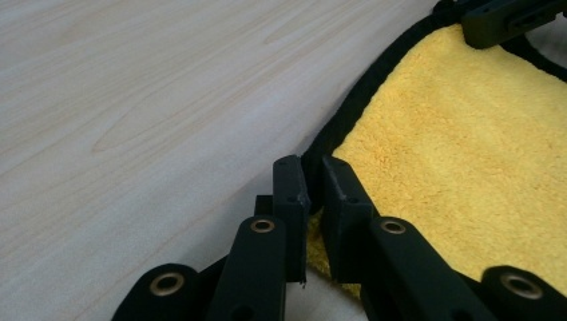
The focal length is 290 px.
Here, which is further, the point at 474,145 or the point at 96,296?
the point at 474,145

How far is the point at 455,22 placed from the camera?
172 millimetres

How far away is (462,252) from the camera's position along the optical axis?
3.53 inches

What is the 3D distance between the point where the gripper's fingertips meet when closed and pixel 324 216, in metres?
0.027

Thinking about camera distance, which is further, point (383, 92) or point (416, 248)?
point (383, 92)

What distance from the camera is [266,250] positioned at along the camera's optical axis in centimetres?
6.1

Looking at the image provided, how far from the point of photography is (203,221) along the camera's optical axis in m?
0.107

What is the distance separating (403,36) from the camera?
0.540 ft

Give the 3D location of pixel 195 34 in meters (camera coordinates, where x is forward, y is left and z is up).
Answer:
(0.158, 0.047, 0.069)

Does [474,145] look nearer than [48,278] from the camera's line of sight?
No

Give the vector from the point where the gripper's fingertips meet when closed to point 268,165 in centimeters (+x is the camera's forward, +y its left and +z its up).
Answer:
(1.0, 1.7, 0.4)

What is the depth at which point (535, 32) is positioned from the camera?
19.8 centimetres

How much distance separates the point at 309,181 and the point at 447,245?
0.155 feet

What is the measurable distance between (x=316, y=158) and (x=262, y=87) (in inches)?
2.39

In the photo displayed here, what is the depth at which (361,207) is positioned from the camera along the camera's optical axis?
0.234ft

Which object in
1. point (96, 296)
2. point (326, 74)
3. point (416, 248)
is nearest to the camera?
point (416, 248)

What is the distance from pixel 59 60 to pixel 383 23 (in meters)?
0.182

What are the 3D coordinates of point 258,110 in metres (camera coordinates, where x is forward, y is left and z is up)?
(0.137, 0.011, 0.023)

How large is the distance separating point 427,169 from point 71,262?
12.6 centimetres

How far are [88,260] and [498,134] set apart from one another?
0.179 m

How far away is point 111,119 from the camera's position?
12.5cm

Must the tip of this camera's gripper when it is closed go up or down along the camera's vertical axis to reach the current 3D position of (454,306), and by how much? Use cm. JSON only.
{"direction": "down", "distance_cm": 1.7}

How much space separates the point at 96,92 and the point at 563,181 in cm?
21.4

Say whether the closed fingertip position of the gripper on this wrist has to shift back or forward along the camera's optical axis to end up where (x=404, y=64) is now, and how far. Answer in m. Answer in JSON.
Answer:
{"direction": "forward", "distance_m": 0.032}

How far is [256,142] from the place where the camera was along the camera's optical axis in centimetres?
12.8

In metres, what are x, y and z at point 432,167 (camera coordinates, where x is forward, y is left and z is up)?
(0.105, -0.055, -0.003)

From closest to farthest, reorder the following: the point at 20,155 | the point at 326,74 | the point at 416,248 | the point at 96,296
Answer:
the point at 416,248
the point at 96,296
the point at 20,155
the point at 326,74
